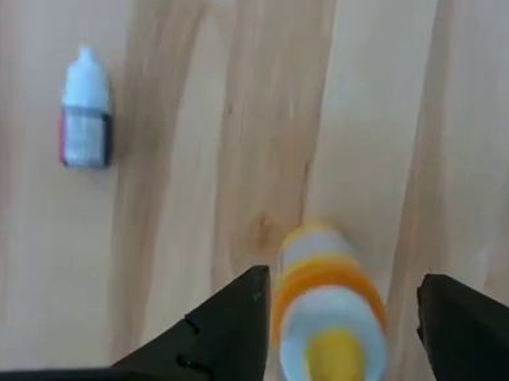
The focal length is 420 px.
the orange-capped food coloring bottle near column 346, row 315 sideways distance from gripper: 0.1 cm to the left
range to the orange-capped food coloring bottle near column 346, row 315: 10.6 cm
